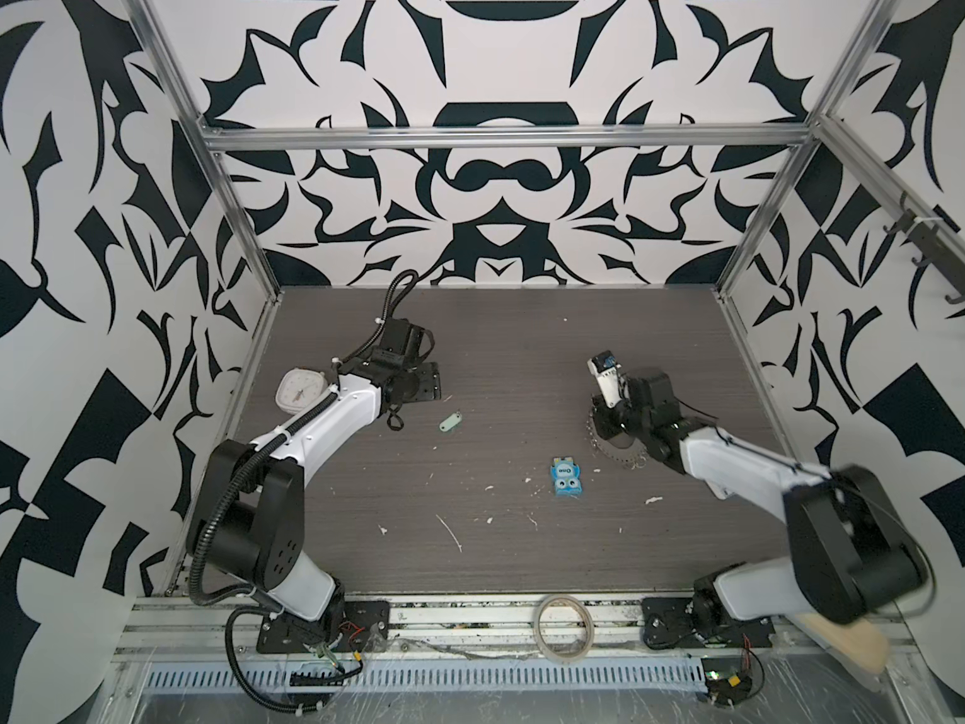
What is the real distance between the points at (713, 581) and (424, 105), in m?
0.926
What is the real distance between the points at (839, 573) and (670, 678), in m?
0.413
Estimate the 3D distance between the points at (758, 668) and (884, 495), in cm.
41.7
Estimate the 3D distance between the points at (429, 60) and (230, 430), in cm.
84.7
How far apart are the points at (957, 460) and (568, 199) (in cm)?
79.3
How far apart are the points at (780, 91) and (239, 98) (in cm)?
101.6
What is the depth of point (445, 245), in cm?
117.2
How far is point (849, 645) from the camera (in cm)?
71.5
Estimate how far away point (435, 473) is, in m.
0.921
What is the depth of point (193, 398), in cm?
95.0
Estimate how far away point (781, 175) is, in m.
1.012
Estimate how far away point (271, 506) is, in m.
0.443
